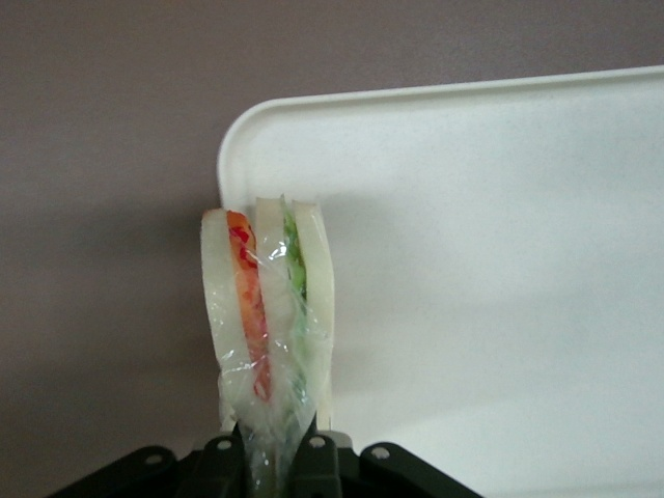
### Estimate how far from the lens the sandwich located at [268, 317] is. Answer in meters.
0.141 meters

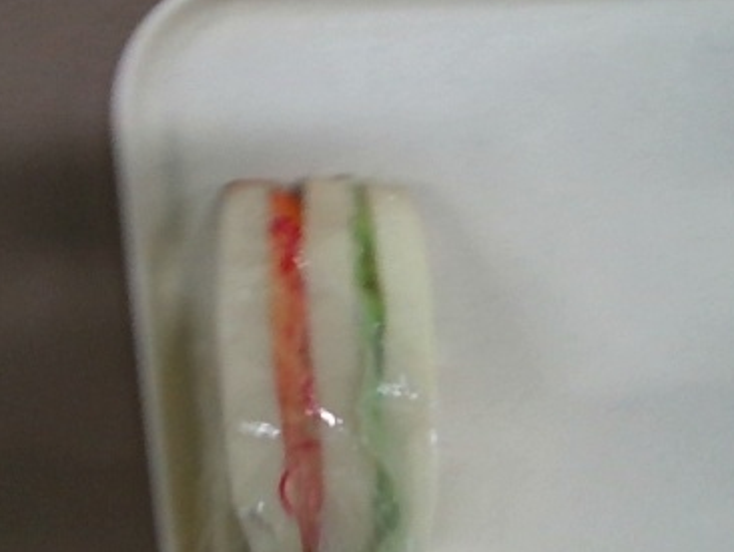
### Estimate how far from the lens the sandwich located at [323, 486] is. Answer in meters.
0.140 meters

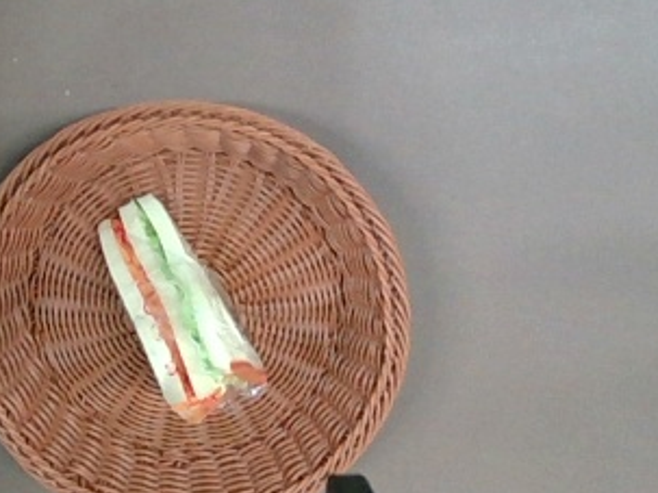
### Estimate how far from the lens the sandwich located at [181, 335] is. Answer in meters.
0.490 meters

